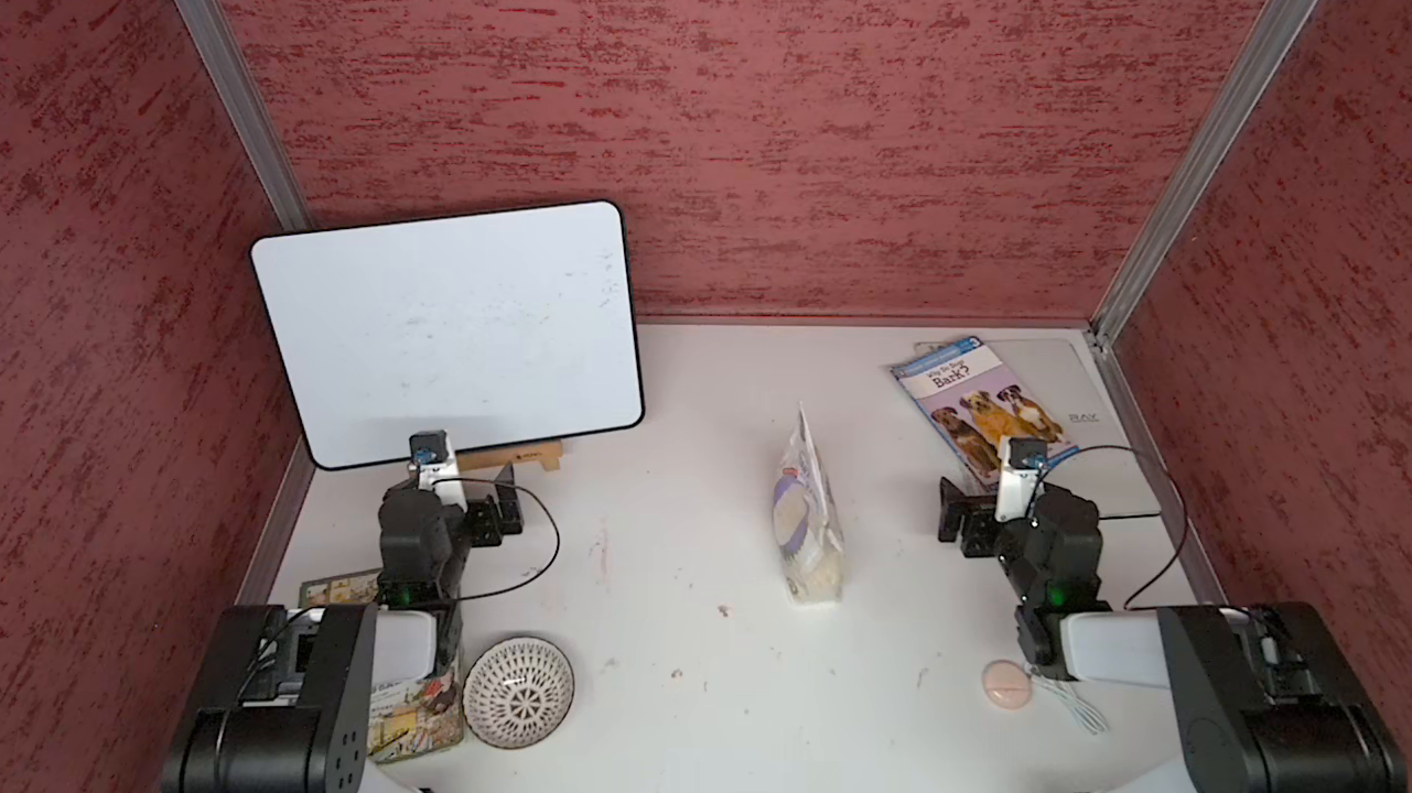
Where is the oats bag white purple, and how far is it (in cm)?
(809, 541), 86.8 cm
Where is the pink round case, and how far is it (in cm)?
(1006, 683), 87.2 cm
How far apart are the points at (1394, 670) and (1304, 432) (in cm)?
24.9
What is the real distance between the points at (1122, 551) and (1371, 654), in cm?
25.7
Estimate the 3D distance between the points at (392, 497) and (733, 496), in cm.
45.0
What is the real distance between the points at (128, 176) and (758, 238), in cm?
74.9
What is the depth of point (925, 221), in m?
1.127
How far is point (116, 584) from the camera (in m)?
0.780
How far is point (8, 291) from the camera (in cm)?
65.2
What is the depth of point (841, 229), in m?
1.144
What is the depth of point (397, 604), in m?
0.741
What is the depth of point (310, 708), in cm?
46.4
